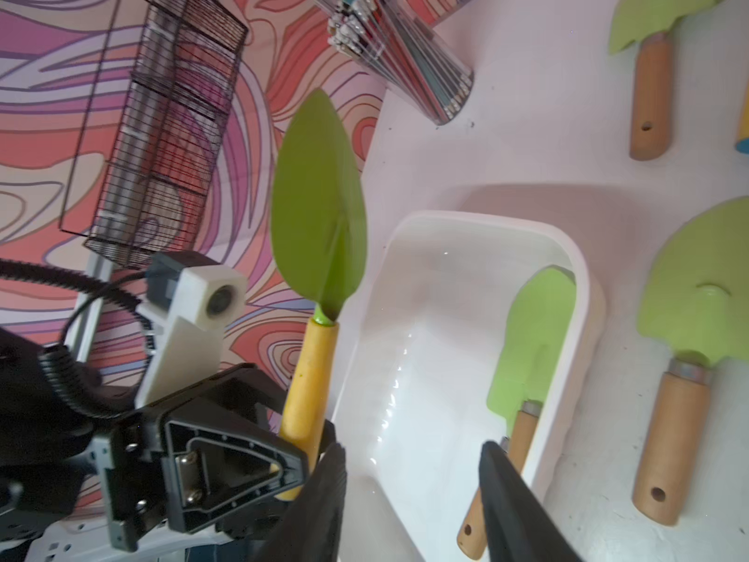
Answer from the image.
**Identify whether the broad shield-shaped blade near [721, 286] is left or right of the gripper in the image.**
right

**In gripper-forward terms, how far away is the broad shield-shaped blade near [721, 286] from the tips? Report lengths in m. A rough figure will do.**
0.10

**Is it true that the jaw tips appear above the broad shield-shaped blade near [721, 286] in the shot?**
no

